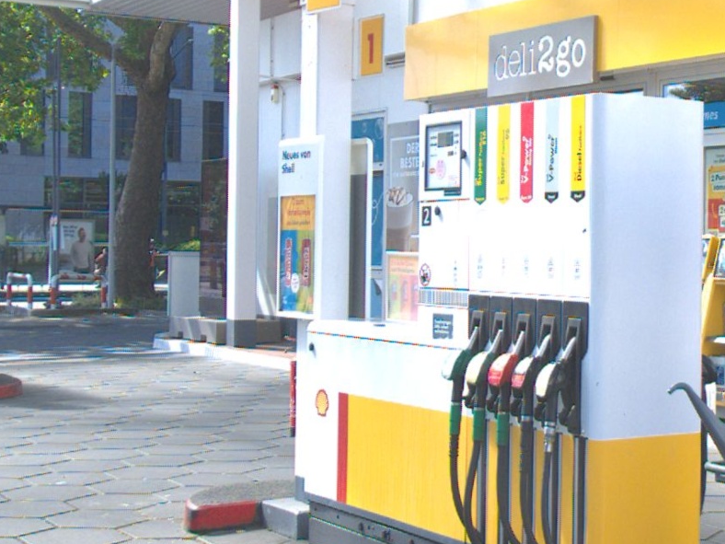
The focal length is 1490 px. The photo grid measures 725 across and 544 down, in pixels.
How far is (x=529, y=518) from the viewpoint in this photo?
557 centimetres

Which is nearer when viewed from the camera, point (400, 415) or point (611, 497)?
point (611, 497)

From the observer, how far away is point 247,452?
10.6m

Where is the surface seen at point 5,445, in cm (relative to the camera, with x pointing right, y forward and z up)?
(-252, 1101, -117)

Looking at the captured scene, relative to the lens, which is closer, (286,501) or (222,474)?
(286,501)

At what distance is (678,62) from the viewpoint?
495 inches

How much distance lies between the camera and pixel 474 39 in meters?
15.5

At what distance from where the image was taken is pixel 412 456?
21.0 feet

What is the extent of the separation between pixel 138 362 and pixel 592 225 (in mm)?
14261

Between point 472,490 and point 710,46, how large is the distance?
717 centimetres

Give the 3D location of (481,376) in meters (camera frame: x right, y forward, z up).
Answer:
(0.46, 5.75, -0.38)

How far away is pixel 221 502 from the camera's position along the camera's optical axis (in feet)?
26.5

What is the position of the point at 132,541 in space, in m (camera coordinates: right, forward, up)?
(-1.15, 7.73, -1.29)

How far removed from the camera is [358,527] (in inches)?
269

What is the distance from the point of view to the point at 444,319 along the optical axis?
20.4ft

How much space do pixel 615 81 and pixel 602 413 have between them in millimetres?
8893

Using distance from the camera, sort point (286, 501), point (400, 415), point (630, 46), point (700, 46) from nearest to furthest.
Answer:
point (400, 415), point (286, 501), point (700, 46), point (630, 46)

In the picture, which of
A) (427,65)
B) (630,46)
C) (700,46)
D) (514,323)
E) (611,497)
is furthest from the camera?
(427,65)

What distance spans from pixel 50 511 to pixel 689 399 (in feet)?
15.2

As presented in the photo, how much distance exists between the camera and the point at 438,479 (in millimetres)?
6223

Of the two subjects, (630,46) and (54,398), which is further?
(54,398)

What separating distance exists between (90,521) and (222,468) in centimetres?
183

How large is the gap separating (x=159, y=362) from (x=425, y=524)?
13045mm
